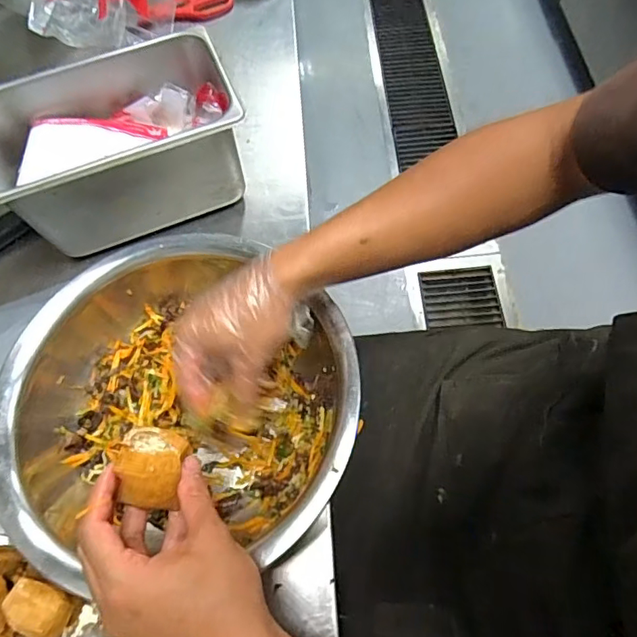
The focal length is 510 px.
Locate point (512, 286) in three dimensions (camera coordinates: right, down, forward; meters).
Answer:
(0.523, -0.089, 1.370)

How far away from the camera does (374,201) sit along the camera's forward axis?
386 mm

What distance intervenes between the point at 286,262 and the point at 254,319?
0.05 meters

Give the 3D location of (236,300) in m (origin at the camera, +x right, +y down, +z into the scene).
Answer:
(-0.060, -0.013, 0.378)

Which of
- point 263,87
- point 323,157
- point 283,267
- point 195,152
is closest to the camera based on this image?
point 283,267

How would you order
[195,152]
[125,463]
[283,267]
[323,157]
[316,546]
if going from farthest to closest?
[323,157] → [195,152] → [316,546] → [283,267] → [125,463]

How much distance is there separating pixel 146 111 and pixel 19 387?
0.33 m

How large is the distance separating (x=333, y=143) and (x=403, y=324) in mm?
640

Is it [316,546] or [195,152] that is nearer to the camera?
[316,546]

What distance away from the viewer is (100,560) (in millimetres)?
310

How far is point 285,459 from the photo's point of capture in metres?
0.48

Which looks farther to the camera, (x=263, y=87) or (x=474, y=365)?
(x=263, y=87)

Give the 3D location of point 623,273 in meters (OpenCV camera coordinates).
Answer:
(0.787, -0.118, 1.299)

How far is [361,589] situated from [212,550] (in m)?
0.22

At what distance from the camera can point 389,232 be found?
1.247ft

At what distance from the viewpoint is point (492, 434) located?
46.5 centimetres

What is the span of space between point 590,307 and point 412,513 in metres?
1.09

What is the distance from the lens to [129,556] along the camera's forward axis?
31.4 centimetres

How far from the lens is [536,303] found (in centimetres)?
137.5

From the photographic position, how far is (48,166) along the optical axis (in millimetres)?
690

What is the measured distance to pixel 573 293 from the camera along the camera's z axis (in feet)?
4.42

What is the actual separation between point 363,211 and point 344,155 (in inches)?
52.79

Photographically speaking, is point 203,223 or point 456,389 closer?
point 456,389
